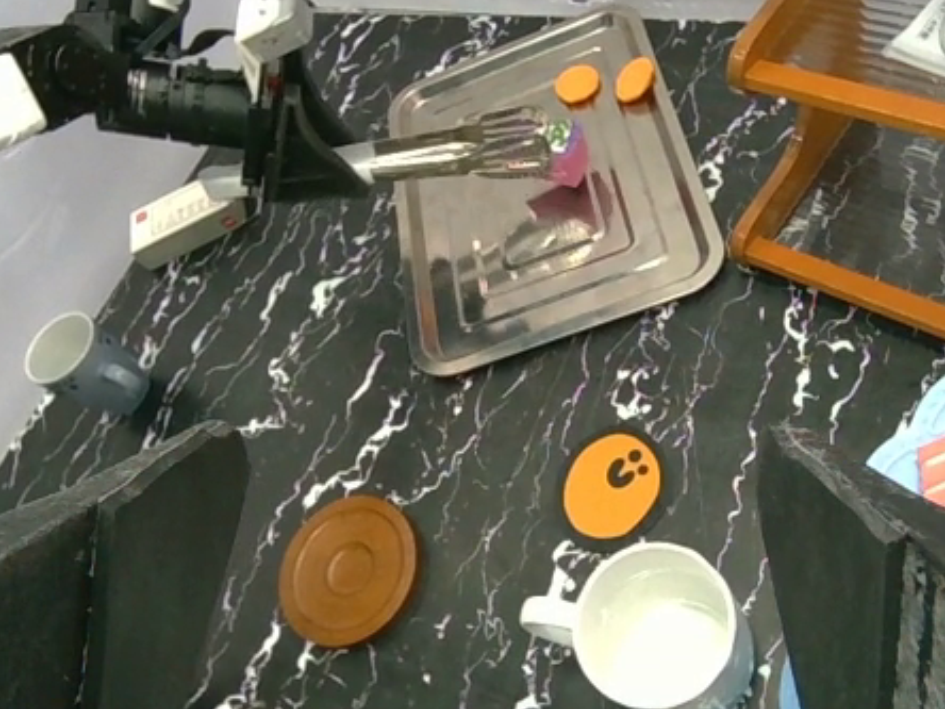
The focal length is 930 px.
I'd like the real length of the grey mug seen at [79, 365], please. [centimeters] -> 10.3 cm or so.
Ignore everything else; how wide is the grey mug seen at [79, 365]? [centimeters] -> It's about 6.1 cm across.
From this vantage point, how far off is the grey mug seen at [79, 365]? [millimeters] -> Somewhere near 756 mm.
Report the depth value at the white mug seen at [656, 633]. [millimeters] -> The depth is 534 mm.
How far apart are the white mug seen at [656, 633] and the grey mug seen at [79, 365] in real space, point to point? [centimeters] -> Around 52.0 cm, point to point.
